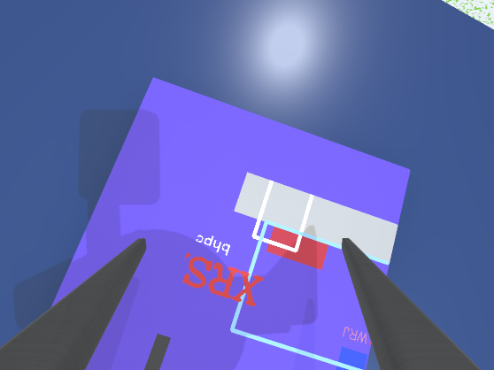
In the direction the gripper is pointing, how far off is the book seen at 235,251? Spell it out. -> Two centimetres.
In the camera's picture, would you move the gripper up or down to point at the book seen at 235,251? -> Down.
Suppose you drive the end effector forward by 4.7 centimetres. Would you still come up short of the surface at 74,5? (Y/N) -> Y.
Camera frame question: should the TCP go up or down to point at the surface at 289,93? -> Up.
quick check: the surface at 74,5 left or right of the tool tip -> Left.
